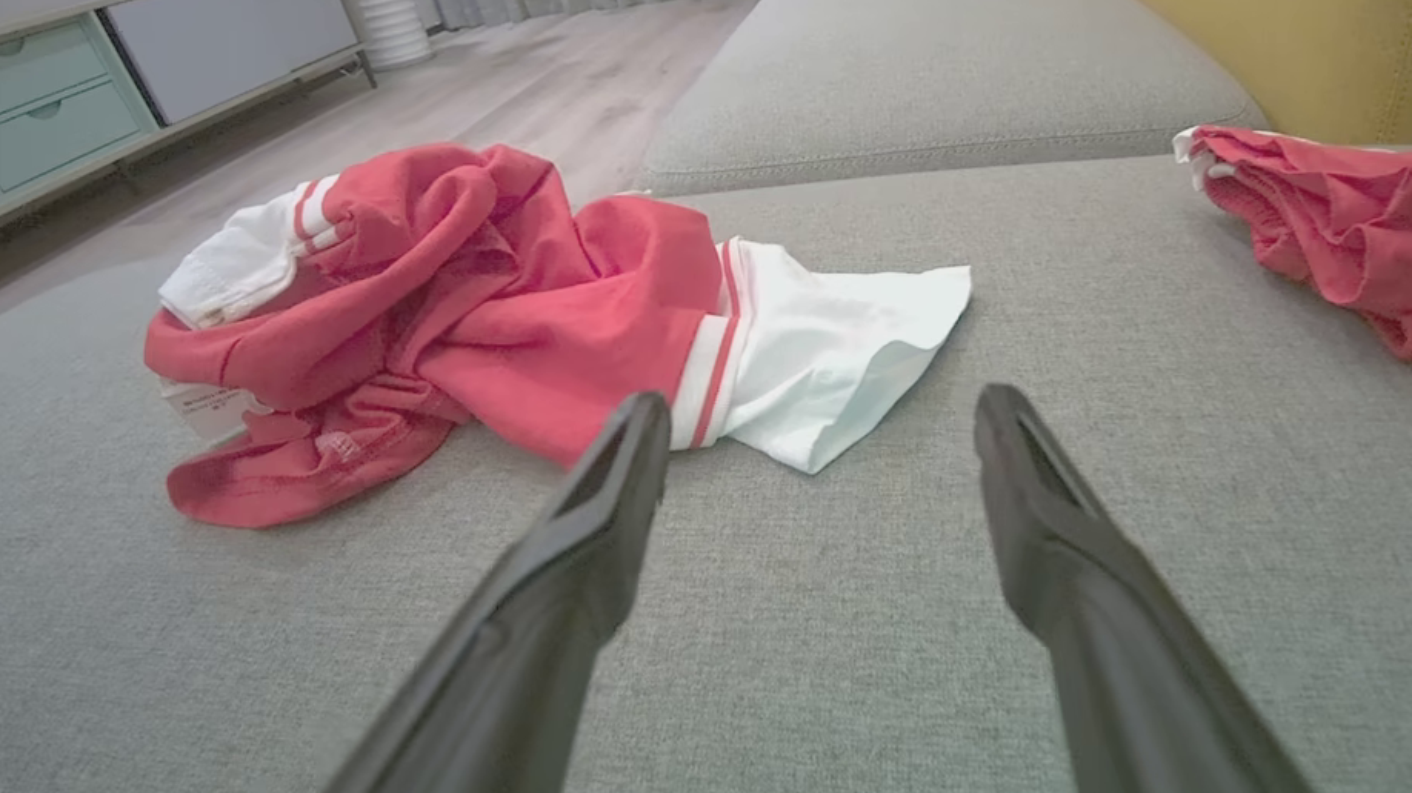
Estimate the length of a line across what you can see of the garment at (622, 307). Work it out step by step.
Actual size ≈ 30.0 cm
Edge pixels: (145, 355), (967, 274)
Size in the image = √((967 - 145)² + (355 - 274)²) = 826 px
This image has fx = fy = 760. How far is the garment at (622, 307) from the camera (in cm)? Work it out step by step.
Depth = focal length · actual size / size in the image = 760 · 30.0 / 826 = 27.6 cm
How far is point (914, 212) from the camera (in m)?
0.400
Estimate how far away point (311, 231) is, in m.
0.270
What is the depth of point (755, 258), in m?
0.326
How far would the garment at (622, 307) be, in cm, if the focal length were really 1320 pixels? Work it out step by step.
Depth = focal length · actual size / size in the image = 1320 · 30.0 / 826 = 47.9 cm
